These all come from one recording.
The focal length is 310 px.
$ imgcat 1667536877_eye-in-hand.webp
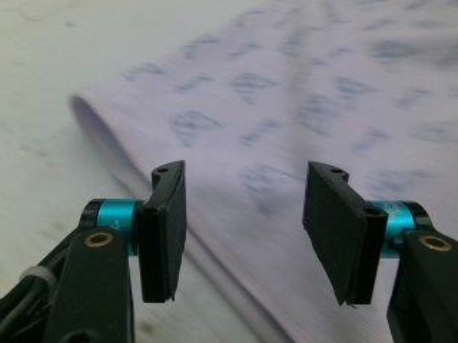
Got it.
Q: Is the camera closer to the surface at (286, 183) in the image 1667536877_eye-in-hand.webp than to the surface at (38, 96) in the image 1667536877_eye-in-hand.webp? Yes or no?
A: Yes
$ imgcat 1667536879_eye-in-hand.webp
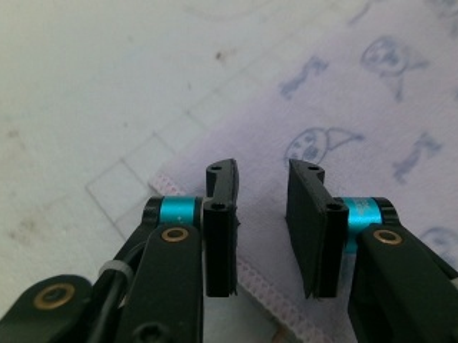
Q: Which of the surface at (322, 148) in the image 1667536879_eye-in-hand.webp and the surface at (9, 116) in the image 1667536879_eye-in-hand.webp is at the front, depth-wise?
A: surface at (322, 148) in the image 1667536879_eye-in-hand.webp
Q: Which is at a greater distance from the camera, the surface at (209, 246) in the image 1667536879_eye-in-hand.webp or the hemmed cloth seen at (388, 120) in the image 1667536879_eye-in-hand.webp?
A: hemmed cloth seen at (388, 120) in the image 1667536879_eye-in-hand.webp
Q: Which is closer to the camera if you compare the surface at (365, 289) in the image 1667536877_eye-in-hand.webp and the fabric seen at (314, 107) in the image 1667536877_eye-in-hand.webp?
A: surface at (365, 289) in the image 1667536877_eye-in-hand.webp
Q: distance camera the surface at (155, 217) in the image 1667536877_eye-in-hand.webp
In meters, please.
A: 0.073
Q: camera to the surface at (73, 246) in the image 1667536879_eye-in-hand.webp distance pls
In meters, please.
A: 0.124
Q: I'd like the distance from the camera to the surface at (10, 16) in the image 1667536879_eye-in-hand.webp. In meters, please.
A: 0.205
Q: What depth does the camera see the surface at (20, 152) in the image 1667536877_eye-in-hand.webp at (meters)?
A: 0.185
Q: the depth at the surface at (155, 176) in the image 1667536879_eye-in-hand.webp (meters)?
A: 0.135
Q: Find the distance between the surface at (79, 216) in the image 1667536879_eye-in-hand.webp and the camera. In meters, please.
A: 0.131
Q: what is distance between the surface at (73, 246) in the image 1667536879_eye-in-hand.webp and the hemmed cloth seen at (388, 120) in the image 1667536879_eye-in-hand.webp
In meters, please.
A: 0.145
